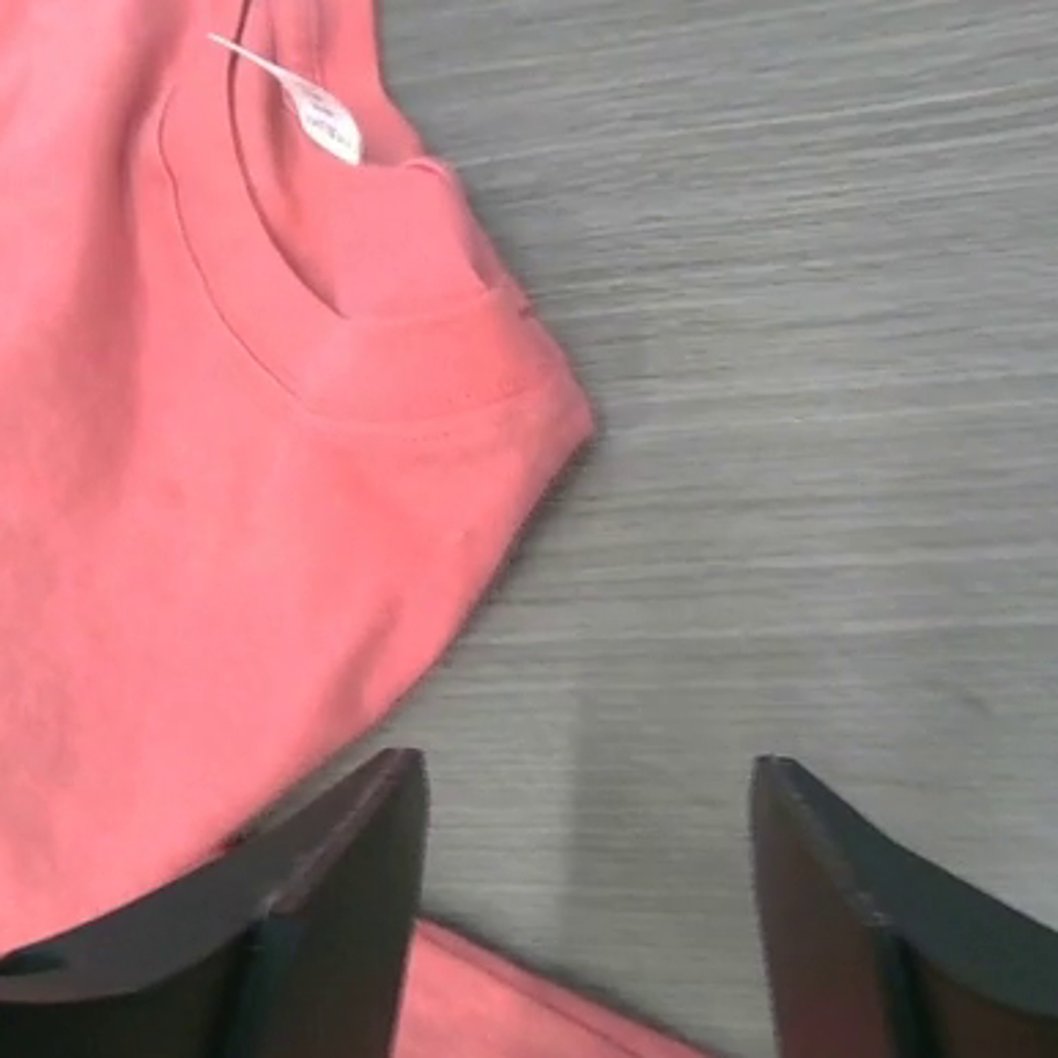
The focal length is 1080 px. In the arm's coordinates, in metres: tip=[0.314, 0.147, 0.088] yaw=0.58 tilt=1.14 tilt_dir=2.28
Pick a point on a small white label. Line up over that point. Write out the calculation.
Small white label: pixel (327, 121)
Going straight down, the gripper lands at: (684, 830)
Gap right in the picture ≈ -0.073 m
Gap up in the picture ≈ 0.158 m
Picture right, in the arm's axes = (cos(yaw), sin(yaw)) = (cos(0.58), sin(0.58)) = (0.836, 0.548)
Picture up, in the arm's axes = (-sin(yaw), cos(yaw)) = (-0.548, 0.836)
Move = gap right × picture right + gap up × picture up = -0.073 × (0.836, 0.548) + 0.158 × (-0.548, 0.836) = (-0.148, 0.092) m
New position = tip + move = (0.314, 0.147) + (-0.148, 0.092) = (0.166, 0.239) m
Distance to move = √((-0.148)² + 0.092²) = 0.174 m
Lined up before moving (within 0.02 m)? 0.174 ≥ 0.02, so no
